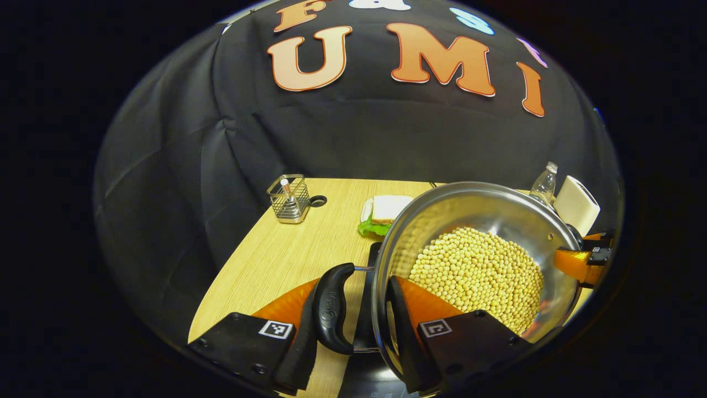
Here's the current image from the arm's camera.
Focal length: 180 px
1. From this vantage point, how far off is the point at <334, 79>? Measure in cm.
about 41.4 cm
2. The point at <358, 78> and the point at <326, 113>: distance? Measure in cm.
about 16.8 cm
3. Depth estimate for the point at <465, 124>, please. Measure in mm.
about 409 mm
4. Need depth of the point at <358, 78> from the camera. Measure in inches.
about 15.9 in
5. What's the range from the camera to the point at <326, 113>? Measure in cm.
about 49.9 cm
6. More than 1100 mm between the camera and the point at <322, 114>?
no
